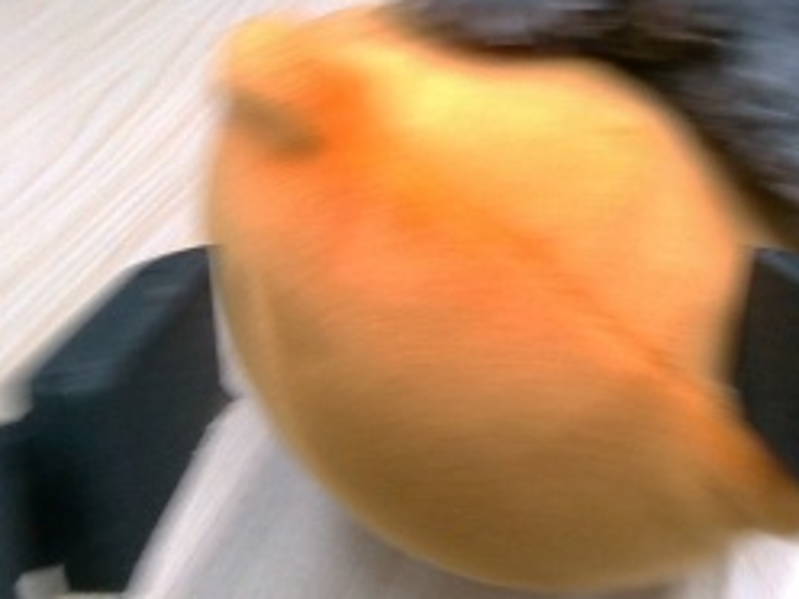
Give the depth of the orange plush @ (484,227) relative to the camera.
Approximately 8.4 centimetres
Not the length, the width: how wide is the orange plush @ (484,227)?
Approximately 7.1 centimetres
